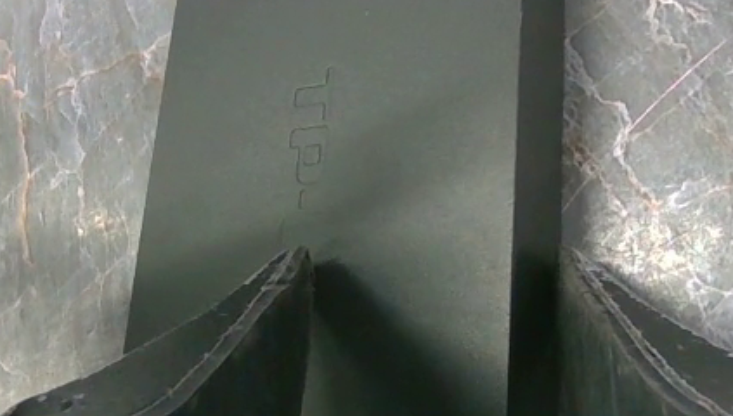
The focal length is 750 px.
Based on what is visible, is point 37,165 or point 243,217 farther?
point 37,165

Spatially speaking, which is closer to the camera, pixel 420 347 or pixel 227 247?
pixel 420 347

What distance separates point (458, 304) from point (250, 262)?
0.051m

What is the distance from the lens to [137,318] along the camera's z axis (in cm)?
18.0

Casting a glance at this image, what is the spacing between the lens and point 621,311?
0.103 metres

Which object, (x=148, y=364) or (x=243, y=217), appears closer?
(x=148, y=364)

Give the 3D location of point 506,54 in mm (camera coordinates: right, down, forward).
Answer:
(27, -30, 142)

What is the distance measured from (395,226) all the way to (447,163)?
16mm

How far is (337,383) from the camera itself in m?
0.146

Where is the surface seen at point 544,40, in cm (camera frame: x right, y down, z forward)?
(3.7, -3.5, 15.2)

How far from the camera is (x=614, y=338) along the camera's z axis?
0.095 m

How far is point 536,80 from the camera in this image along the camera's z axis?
14.6 cm

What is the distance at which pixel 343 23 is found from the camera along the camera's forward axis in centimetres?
16.5

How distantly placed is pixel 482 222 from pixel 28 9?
228mm

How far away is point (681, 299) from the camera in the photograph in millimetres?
138

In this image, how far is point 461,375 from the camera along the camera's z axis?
13.3cm

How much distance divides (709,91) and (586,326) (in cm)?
6.2

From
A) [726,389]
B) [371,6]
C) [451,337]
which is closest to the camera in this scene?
[726,389]

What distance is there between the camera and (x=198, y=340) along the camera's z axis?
3.89 inches

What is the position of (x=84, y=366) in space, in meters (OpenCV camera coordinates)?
(-0.082, 0.046, 0.229)

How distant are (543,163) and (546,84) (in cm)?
1.7

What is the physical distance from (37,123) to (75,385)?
20.7cm

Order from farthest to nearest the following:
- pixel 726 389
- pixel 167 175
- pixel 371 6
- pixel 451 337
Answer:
pixel 167 175 → pixel 371 6 → pixel 451 337 → pixel 726 389
